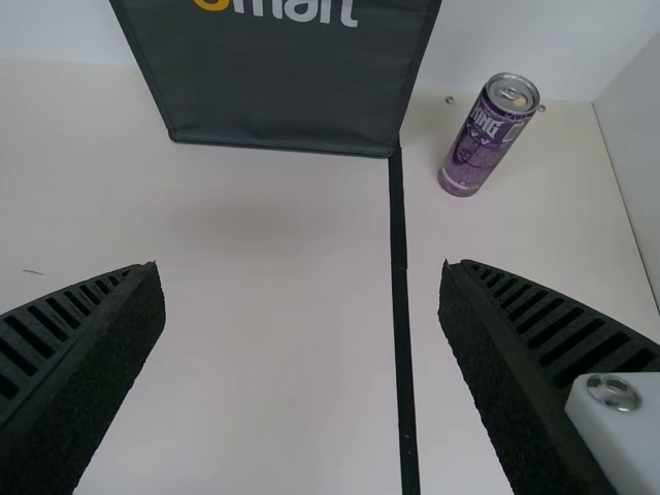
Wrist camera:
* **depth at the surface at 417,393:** 415mm
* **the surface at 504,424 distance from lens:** 76mm
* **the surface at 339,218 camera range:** 497mm
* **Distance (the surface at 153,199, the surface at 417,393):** 376mm
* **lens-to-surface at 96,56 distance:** 569mm
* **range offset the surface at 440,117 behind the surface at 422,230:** 82mm
